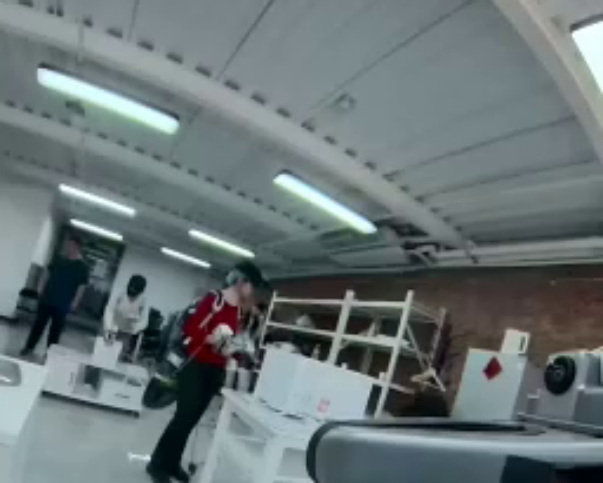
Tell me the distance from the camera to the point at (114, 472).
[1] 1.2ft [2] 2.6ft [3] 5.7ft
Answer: [3]
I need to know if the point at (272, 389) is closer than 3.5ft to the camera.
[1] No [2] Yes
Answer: [1]
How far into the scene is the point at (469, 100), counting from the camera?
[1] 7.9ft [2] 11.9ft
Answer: [1]
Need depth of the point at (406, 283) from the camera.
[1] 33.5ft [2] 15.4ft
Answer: [2]
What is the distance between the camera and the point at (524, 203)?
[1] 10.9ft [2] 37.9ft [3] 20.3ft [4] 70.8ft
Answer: [1]
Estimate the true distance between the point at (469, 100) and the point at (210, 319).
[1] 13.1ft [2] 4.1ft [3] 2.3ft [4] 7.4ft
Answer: [4]
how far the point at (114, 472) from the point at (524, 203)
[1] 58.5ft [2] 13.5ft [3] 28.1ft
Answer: [2]
